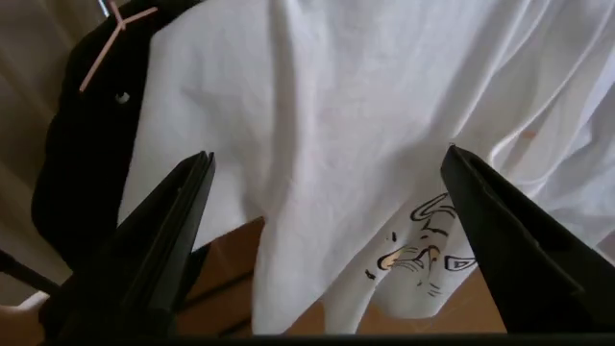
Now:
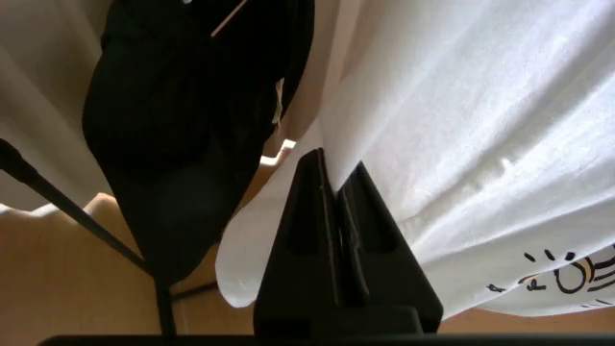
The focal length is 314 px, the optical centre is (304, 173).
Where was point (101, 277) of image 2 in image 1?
out of view
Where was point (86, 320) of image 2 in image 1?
out of view
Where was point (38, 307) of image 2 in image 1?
out of view
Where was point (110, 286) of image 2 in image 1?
out of view
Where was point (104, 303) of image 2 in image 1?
out of view
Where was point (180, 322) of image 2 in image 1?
out of view
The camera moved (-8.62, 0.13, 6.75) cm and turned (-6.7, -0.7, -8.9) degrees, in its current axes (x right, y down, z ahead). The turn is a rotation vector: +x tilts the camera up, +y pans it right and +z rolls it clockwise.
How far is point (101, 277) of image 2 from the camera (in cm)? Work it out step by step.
In image 1: out of view, so can't triangulate
Depth ≈ 111.0 cm
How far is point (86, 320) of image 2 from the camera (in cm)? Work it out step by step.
In image 1: out of view, so can't triangulate
Depth ≈ 103.9 cm
